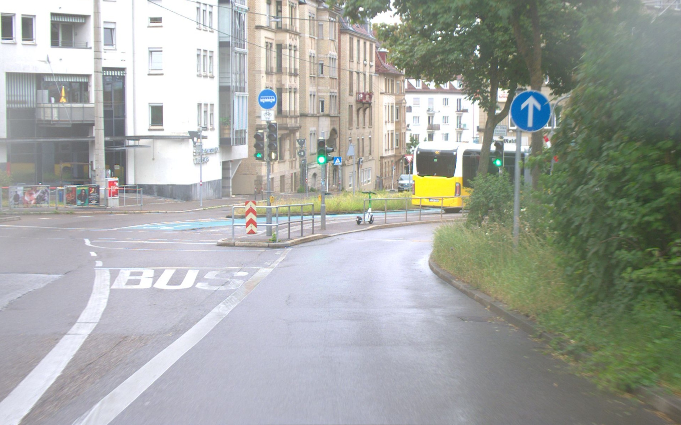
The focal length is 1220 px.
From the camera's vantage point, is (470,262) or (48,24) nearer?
(470,262)

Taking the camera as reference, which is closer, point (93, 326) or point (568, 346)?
point (568, 346)

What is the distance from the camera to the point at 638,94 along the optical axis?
10.8 m

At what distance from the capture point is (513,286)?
1553 centimetres

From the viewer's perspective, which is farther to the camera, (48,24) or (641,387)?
(48,24)

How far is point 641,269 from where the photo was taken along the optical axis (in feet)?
38.7

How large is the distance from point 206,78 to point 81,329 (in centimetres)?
5956

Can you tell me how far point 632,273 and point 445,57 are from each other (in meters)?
16.5

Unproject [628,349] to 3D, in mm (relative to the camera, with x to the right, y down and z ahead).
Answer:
(2415, 1166, 10120)

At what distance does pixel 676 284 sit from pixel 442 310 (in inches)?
193

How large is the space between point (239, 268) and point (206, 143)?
1950 inches

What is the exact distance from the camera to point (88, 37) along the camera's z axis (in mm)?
68802

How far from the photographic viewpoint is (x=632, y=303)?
1182cm

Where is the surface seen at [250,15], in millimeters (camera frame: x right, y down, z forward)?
(-5640, -12244, 77723)

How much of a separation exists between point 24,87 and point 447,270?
47828 millimetres

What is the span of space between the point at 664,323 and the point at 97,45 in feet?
199

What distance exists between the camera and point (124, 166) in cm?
7059

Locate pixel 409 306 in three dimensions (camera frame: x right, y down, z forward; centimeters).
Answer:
(96, 132, 1641)

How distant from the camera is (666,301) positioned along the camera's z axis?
1125cm

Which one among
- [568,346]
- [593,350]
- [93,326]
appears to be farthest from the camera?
[93,326]

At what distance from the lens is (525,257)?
16200 mm

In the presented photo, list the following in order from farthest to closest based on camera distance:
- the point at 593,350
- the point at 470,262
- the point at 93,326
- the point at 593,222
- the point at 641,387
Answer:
1. the point at 470,262
2. the point at 93,326
3. the point at 593,222
4. the point at 593,350
5. the point at 641,387

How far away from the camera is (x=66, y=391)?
935cm
